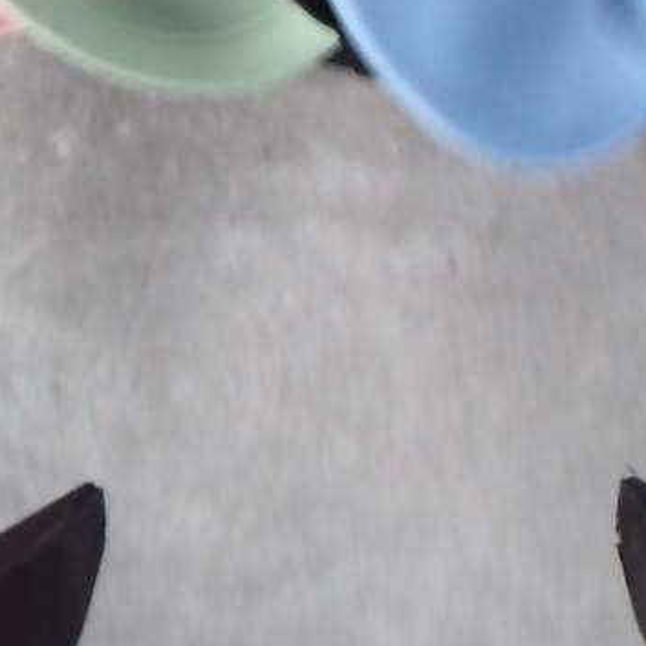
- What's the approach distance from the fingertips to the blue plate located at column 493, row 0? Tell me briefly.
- Around 16.5 cm forward.
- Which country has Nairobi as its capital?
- Nairobi is the capital of Kenya.
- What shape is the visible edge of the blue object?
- Curved and rounded
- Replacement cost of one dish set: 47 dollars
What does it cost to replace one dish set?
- Replacing one dish set costs 47 dollars.
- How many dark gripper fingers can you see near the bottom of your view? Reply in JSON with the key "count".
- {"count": 2}
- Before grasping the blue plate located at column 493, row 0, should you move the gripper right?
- Yes
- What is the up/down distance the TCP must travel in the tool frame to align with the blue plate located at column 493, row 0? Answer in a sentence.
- Move 6.9 cm up.
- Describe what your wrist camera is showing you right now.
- I see a mostly bare, mottled grey surface, with a pale green dish-like object and a blue one partly cut off along the top edge. Dark gripper fingers show at the lower left and lower right, and a bit of pink is just visible in the top left corner. The picture is somewhat blurry.
